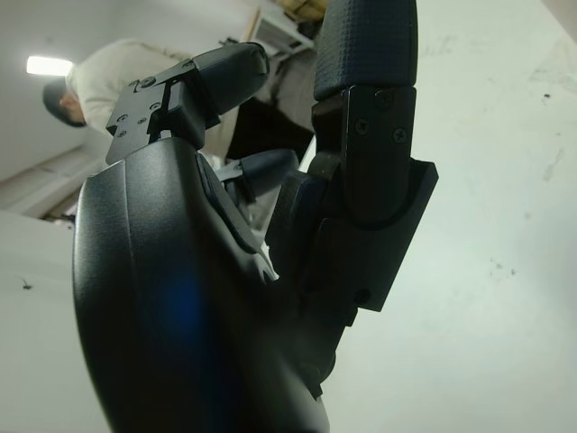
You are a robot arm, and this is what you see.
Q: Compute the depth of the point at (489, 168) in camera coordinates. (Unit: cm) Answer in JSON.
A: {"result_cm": 21.4}
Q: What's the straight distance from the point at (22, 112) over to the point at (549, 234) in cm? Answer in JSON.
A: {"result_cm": 372.7}
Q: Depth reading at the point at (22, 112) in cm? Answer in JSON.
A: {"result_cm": 255.1}
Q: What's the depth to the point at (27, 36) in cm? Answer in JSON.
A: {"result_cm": 226.7}
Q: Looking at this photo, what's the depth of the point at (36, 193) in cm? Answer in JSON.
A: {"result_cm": 271.5}
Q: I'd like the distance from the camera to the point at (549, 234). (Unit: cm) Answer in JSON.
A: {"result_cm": 16.5}
